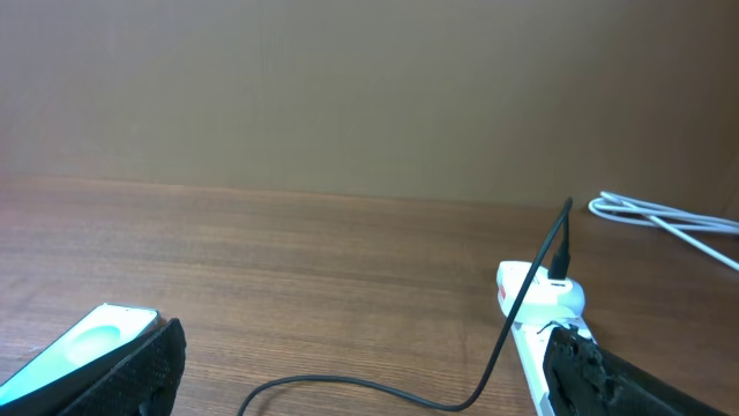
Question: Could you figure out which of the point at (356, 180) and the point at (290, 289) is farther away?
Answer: point at (356, 180)

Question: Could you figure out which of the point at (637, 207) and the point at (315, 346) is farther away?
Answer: point at (637, 207)

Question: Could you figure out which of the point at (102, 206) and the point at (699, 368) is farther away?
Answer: point at (102, 206)

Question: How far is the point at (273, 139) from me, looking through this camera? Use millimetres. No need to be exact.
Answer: 616

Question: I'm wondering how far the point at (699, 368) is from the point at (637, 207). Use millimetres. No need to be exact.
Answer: 317

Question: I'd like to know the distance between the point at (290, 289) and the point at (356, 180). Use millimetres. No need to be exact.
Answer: 269

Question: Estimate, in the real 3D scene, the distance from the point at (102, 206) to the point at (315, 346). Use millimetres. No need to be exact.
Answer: 460

